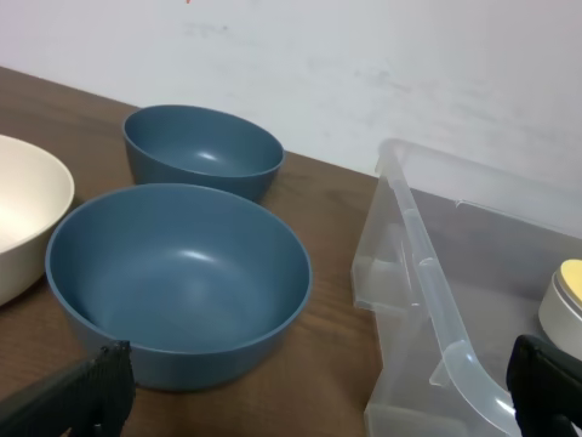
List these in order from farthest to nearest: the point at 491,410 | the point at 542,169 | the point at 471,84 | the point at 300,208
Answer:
the point at 542,169
the point at 471,84
the point at 300,208
the point at 491,410

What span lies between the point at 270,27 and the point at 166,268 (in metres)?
0.364

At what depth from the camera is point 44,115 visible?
508 millimetres

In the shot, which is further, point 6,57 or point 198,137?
point 6,57

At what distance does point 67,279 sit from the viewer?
0.841 feet

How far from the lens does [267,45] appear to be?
0.541 metres

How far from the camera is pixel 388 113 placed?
0.567 metres

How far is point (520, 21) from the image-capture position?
487 mm

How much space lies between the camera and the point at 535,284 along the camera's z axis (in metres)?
0.428

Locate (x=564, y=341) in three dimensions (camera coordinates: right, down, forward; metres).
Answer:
(0.253, 0.114, 0.346)

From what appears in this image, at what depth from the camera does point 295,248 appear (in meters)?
0.304

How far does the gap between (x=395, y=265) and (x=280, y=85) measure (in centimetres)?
36.7

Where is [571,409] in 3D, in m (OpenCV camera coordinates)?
(0.045, 0.030, 0.059)

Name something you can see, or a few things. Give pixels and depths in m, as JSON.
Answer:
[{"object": "container", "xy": [415, 262], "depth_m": 0.205}]

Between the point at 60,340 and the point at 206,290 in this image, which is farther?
the point at 206,290

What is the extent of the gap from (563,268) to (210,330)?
0.339m

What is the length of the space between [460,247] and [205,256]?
0.858ft

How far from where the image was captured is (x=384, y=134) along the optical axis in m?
0.584
